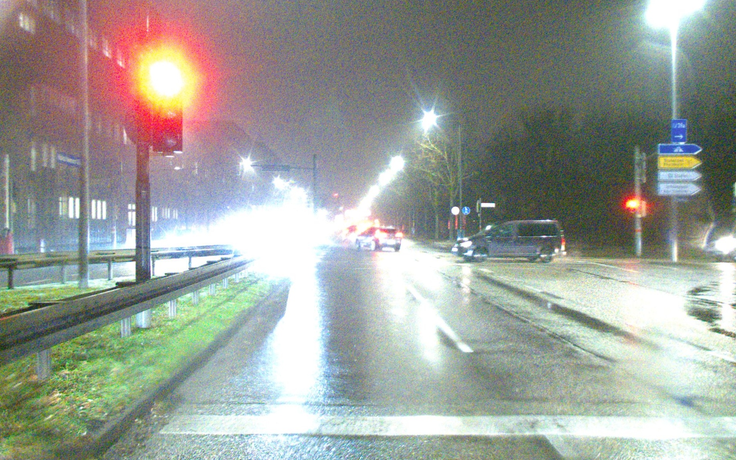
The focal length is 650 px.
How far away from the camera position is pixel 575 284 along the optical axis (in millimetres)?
17599

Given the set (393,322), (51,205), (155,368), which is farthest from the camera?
(51,205)

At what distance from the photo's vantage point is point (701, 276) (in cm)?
1961

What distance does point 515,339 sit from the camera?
9167 millimetres

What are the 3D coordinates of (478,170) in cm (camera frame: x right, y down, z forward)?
(947, -484, 5516)

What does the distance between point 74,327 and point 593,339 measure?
6.84 metres

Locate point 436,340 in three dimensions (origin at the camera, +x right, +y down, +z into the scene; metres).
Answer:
(0.96, 1.47, 8.99)

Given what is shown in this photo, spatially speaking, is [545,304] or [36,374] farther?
[545,304]

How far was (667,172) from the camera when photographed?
25.9 metres

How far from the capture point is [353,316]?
11.4 meters

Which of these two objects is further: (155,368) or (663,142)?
(663,142)

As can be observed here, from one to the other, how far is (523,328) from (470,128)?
4776 cm

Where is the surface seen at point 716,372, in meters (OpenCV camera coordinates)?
(3.88, 1.51, 7.15)

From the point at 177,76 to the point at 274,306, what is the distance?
17.7 ft

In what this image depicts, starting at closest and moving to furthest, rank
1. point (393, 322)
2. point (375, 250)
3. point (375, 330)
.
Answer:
1. point (375, 330)
2. point (393, 322)
3. point (375, 250)

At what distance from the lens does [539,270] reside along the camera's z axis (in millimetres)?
21861

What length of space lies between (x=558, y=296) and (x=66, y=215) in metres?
49.1

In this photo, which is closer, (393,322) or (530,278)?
(393,322)

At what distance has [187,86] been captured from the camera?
8613mm

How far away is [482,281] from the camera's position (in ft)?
59.1

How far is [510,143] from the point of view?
75.3 m

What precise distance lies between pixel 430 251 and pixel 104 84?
35072mm

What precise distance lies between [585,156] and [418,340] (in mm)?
48587
